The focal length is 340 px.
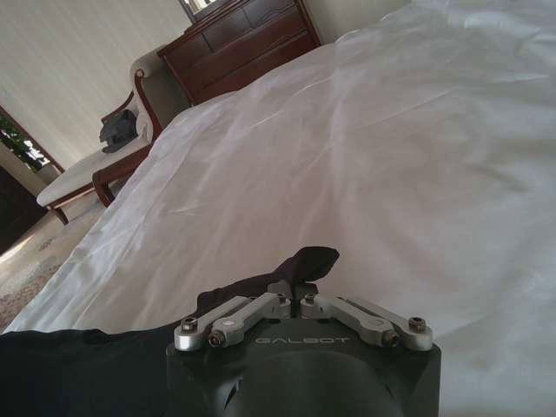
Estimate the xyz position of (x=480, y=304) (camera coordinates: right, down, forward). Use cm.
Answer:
(15.2, 6.9, 24.8)

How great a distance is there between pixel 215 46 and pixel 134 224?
7.564ft

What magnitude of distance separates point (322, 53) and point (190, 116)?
0.502 m

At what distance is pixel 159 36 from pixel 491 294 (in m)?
3.435

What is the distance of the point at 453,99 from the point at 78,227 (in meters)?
3.496

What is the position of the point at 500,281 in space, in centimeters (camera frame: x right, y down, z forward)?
(17.0, 5.3, 25.2)

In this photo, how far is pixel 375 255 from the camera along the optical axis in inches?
12.78

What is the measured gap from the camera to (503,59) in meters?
0.476

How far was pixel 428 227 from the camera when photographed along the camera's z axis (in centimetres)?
31.7

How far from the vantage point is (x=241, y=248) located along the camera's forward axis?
44.0cm

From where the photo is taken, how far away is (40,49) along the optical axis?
10.482ft

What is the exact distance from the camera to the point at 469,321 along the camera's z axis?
0.801 feet

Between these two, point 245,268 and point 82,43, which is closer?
point 245,268

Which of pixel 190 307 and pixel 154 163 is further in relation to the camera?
pixel 154 163

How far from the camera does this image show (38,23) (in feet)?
10.048

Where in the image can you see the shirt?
(79, 368)

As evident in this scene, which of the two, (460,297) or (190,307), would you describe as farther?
(190,307)

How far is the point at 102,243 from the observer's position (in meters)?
0.710
